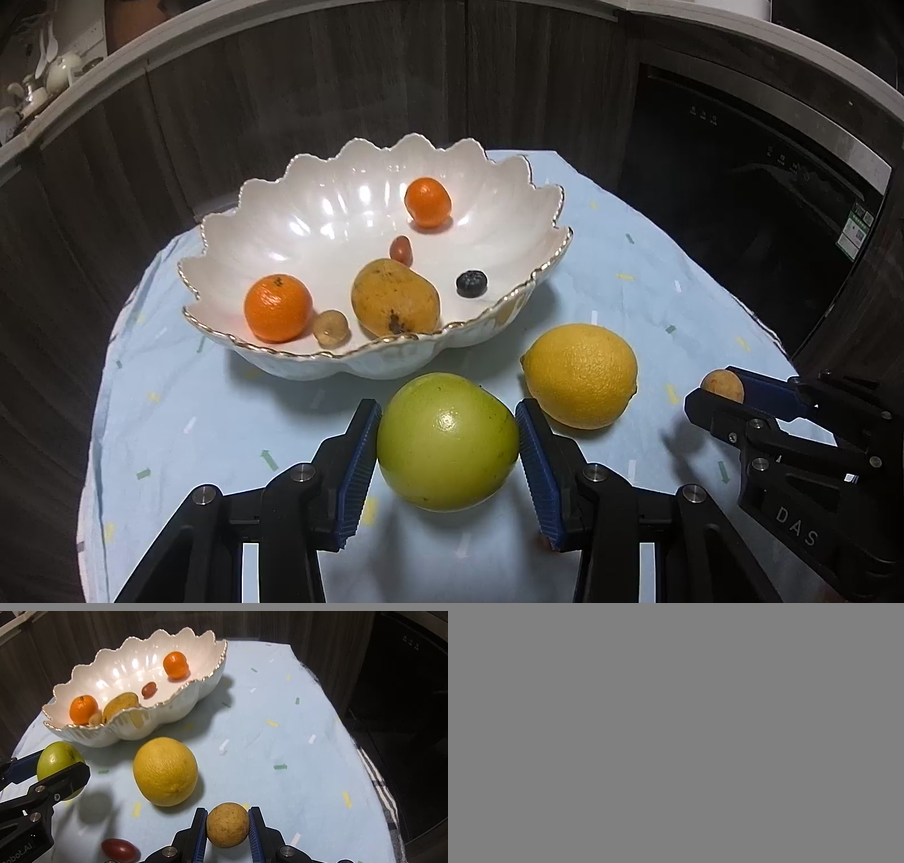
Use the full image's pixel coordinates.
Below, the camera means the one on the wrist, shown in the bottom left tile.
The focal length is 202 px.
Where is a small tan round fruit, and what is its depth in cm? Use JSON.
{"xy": [227, 825], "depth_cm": 10.3}
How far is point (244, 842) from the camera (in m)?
0.15
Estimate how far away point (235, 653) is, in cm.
36.6
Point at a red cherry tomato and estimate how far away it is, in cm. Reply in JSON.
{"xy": [119, 850], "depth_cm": 13.1}
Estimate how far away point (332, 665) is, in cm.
62.9
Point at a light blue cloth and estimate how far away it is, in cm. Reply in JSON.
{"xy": [289, 744], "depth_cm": 20.5}
